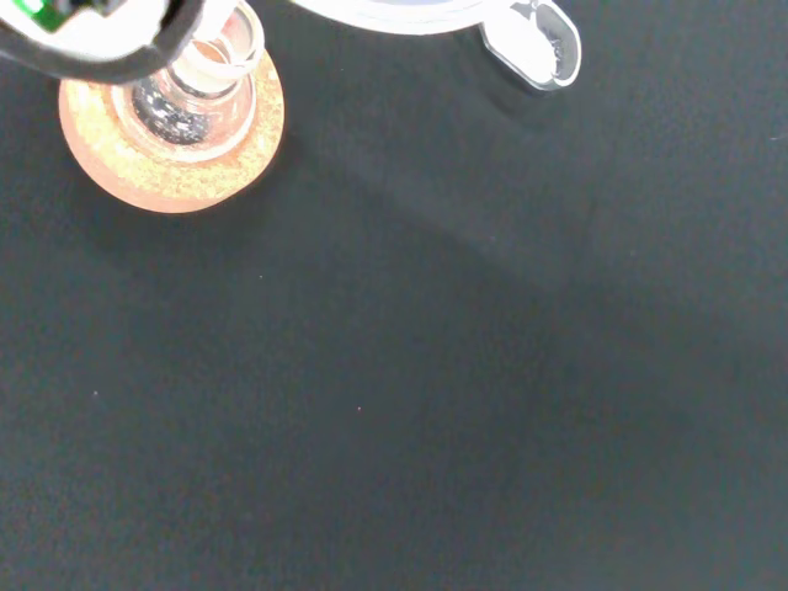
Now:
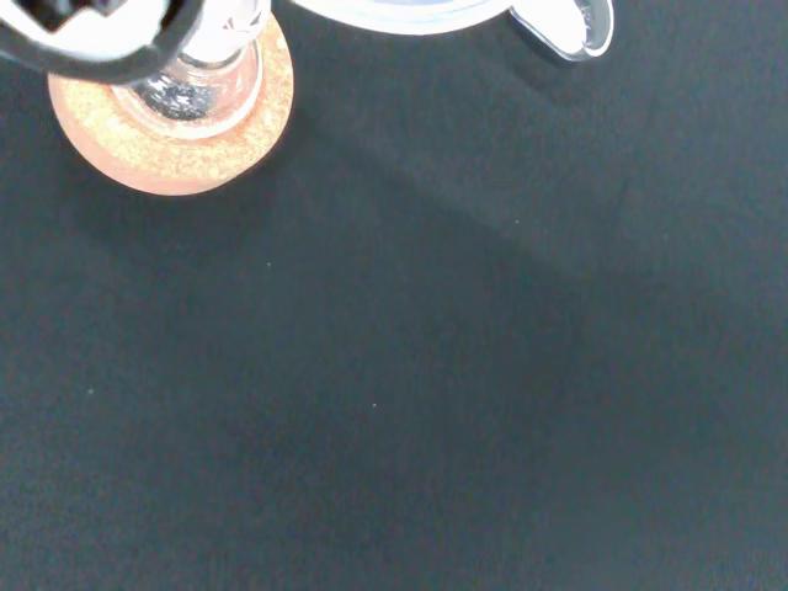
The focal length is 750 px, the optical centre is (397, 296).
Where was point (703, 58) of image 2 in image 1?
[667, 87]
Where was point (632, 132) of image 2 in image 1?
[600, 155]
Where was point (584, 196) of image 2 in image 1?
[555, 215]
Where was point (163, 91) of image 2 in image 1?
[164, 119]
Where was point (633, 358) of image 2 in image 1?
[603, 367]
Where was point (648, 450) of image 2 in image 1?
[617, 453]
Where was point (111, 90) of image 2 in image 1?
[117, 116]
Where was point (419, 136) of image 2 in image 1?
[400, 158]
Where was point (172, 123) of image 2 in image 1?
[173, 147]
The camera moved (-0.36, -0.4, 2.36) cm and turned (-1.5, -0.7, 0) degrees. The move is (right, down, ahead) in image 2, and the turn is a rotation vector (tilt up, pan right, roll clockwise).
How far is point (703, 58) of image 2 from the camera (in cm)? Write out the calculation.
Match in image 1: (667, 87)
Lens distortion: small
Corrected for the turn = (667, 87) rotated by (1.5, 0.7, 0) degrees = (680, 65)
Shift in x = 680 − 703 = -23 px
Pixels from centre = 680 − 397 = 283 px
Depth = (focal length × move right − pixels from centre × move ahead) ÷ shift = (750 × (-0.36) − 283 × 2.36) ÷ (-23) = (-270 − 667.88) ÷ (-23) = -937.88 ÷ (-23) = 40.8 cm
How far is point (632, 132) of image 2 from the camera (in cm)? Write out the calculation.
Match in image 1: (600, 155)
Lens distortion: small
Corrected for the turn = (600, 155) rotated by (1.5, 0.7, 0) degrees = (611, 134)
Shift in x = 611 − 632 = -21 px
Pixels from centre = 611 − 397 = 214 px
Depth = (focal length × move right − pixels from centre × move ahead) ÷ shift = (750 × (-0.36) − 214 × 2.36) ÷ (-21) = (-270 − 505.04) ÷ (-21) = -775.04 ÷ (-21) = 36.9 cm
